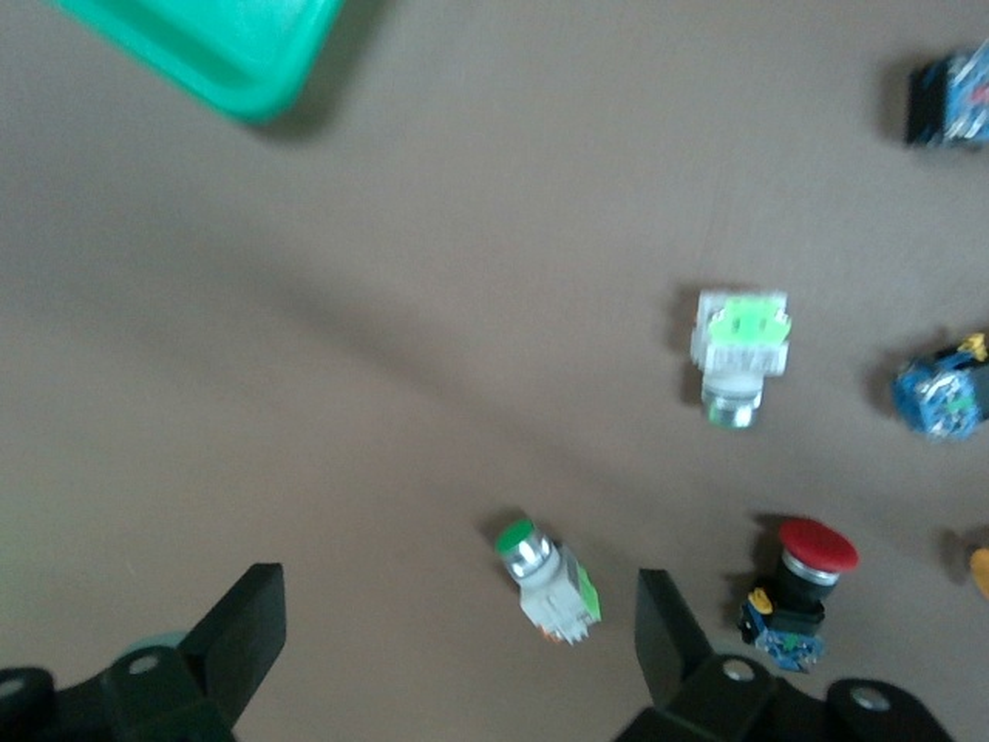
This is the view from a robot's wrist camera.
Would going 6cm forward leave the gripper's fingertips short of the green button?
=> Yes.
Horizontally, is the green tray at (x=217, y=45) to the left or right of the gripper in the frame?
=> left
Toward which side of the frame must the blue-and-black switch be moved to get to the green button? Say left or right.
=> left
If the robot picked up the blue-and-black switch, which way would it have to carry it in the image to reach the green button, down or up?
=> down
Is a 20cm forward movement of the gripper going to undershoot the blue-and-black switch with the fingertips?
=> No.
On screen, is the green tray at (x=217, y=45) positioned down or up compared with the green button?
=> up
